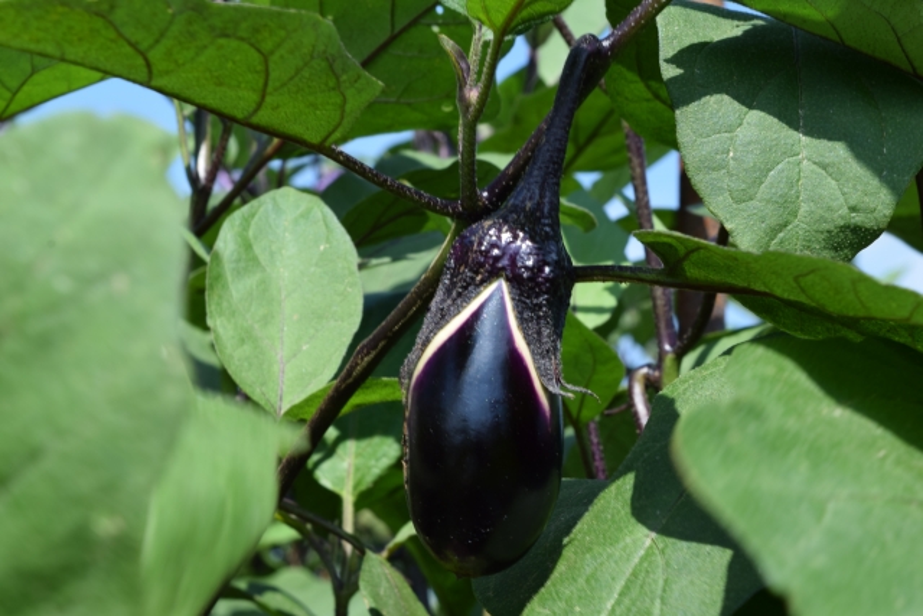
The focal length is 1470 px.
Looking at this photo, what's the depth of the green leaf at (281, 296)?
Close to 60.1 cm.
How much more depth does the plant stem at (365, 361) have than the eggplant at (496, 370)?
6.6 cm.
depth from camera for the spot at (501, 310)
Maybe 42.3 cm.
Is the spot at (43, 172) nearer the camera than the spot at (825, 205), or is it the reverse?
The spot at (43, 172) is closer.
